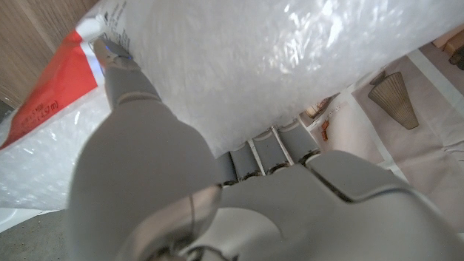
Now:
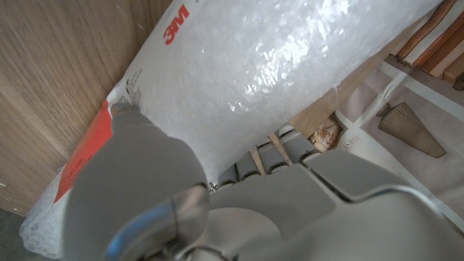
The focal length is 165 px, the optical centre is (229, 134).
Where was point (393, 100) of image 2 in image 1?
[390, 68]
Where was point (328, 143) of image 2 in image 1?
[319, 106]
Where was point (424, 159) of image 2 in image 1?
[398, 129]
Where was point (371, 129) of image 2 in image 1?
[361, 97]
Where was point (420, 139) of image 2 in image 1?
[401, 110]
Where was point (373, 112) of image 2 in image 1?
[368, 78]
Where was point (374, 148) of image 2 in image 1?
[358, 115]
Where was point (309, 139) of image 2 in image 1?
hidden
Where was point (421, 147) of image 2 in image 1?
[399, 118]
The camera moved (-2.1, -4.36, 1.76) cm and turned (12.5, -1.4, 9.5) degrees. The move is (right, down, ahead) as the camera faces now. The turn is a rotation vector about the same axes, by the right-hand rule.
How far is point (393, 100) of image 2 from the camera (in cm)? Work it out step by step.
Same point in image 1: (390, 68)
Lens distortion: small, but non-square pixels can throw off triangulation
Depth ≈ 39.1 cm
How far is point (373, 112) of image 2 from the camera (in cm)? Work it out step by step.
Same point in image 1: (368, 78)
Lens distortion: small, but non-square pixels can throw off triangulation
Depth ≈ 43.1 cm
